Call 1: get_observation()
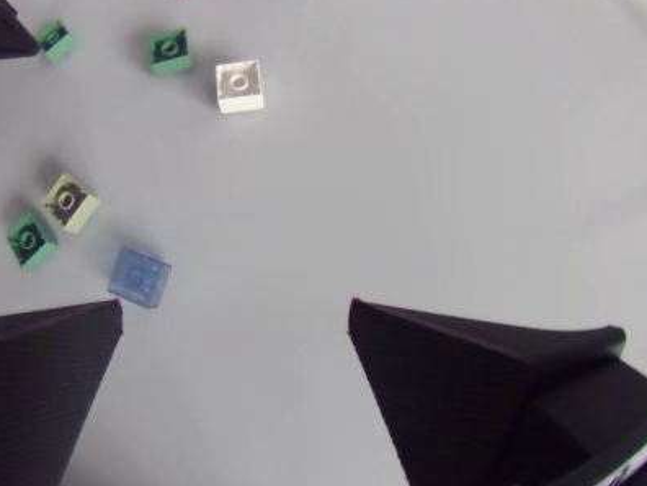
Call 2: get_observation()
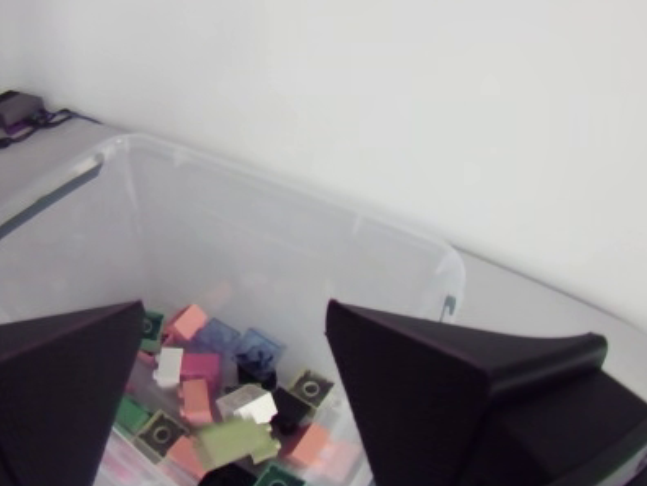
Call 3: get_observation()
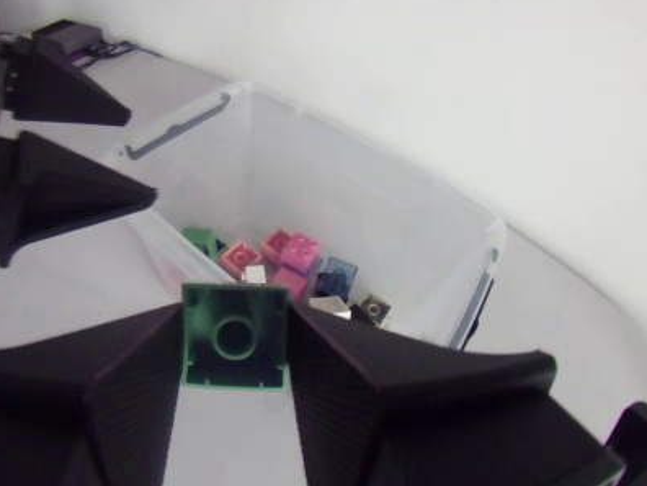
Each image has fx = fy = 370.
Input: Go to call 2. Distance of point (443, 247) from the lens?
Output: approx. 20.5 cm
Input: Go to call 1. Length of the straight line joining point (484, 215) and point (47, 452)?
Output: approx. 28.6 cm
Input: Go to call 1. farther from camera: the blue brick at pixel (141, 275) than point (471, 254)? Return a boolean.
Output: false
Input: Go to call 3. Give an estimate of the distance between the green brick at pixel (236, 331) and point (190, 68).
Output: approx. 74.5 cm
